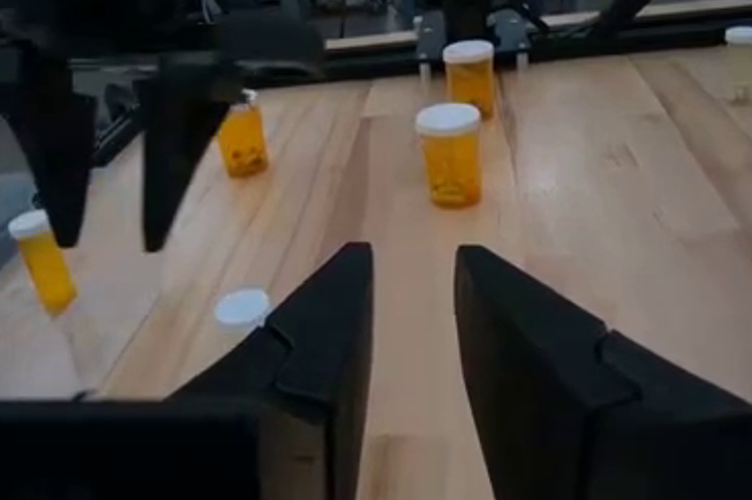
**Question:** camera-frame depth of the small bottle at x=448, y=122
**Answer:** 0.455 m

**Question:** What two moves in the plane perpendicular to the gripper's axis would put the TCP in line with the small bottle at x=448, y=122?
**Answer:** right by 0.046 m and down by 0.071 m

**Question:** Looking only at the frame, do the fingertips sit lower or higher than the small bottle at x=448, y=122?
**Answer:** lower

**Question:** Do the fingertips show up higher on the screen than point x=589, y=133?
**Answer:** no

